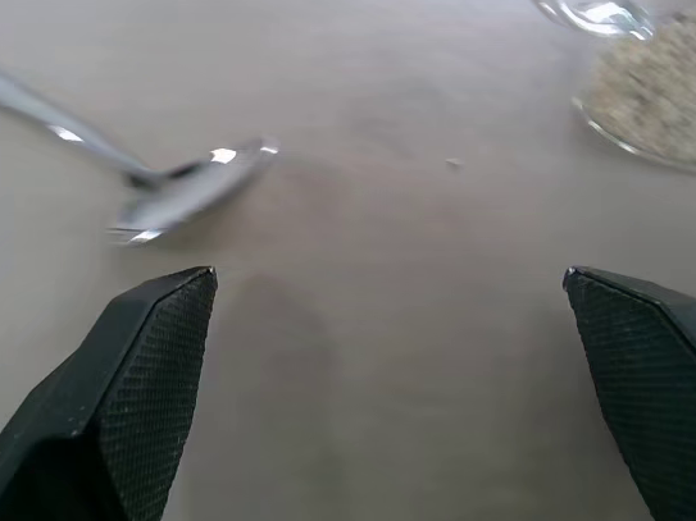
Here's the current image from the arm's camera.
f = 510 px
how far away is the spot at (499, 96) from the camera in this shot
Measure in inches.

5.7

How much greater is the camera distance to the spot at (44, 94) than to the spot at (462, 513)? Measure in inches.

2.7

Tell me the distance from the viewpoint to the spot at (659, 173). Measure in inches.

5.1

Camera-to-spot at (521, 99) range? Measure in inches.

5.7

please estimate depth for the spot at (653, 179)
Measure in inches.

5.1

